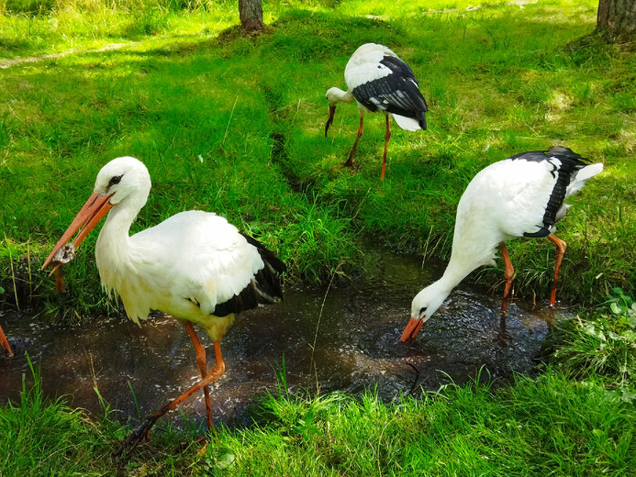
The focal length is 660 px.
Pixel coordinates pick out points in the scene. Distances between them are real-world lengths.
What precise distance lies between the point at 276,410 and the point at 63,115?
165 inches

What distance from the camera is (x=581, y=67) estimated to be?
7353 mm

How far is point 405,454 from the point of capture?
2811 millimetres

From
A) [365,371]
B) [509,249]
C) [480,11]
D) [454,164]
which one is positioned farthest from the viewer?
[480,11]

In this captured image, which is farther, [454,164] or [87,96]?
[87,96]

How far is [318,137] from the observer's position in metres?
6.34

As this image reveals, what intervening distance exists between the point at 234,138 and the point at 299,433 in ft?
11.5

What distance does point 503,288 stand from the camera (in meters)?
4.56

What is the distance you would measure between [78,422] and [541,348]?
8.40 ft

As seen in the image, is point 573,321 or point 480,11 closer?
point 573,321

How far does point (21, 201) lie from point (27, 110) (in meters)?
1.86

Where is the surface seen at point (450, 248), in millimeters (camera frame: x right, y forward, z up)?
(928, 4828, -69)

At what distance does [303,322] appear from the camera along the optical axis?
418 cm

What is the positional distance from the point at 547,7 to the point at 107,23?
6.65 meters

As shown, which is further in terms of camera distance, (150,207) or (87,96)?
(87,96)

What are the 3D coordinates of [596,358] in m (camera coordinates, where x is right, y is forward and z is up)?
(1.35, 3.39, -0.59)

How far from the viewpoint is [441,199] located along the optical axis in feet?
16.9

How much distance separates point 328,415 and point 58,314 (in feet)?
6.55

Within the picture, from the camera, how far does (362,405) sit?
3197mm

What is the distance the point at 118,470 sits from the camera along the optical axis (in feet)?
8.91

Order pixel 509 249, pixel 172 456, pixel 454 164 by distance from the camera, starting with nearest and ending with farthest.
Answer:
pixel 172 456
pixel 509 249
pixel 454 164

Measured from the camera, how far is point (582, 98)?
669cm

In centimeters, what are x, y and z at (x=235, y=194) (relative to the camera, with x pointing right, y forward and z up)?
(-62, 495, 33)
